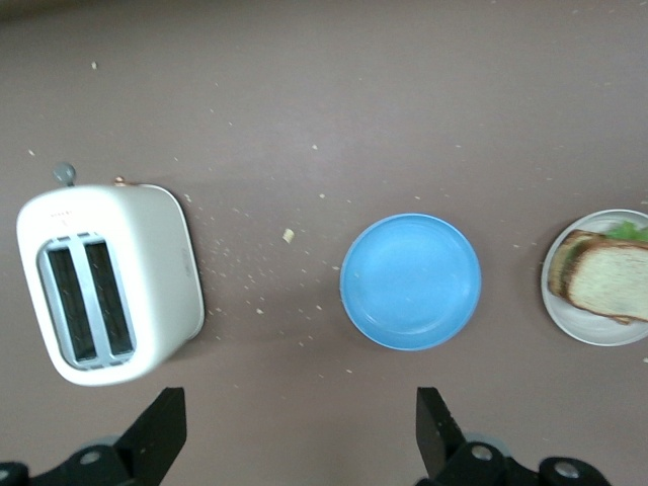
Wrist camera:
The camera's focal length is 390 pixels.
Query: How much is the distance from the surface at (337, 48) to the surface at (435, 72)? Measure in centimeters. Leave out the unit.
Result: 14.1
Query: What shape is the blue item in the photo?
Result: Round
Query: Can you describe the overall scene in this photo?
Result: A plain grayish-brown surface scattered with crumbs holds several kitchen items, seen from above. They include a white toaster, an empty blue plate and a white plate with a sandwich. Two black gripper fingers reach in from the bottom edge.
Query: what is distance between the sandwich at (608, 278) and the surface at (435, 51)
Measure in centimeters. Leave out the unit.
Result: 39.4
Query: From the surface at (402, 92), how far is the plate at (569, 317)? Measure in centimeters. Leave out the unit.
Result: 41.1
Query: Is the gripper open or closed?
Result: The gripper is open, with its two fingers well apart.
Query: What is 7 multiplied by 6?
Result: Forty-two
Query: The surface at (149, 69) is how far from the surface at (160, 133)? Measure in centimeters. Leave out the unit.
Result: 8.9
